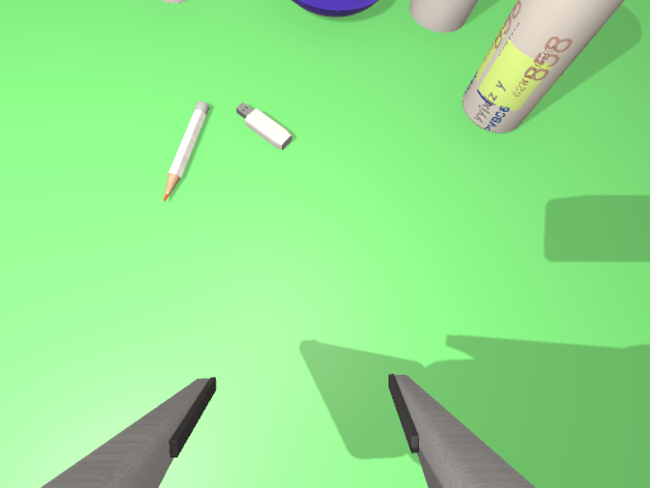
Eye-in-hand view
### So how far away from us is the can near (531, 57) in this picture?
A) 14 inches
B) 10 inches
B

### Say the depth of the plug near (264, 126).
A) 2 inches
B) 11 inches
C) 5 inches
B

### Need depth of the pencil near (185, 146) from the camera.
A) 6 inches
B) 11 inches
B

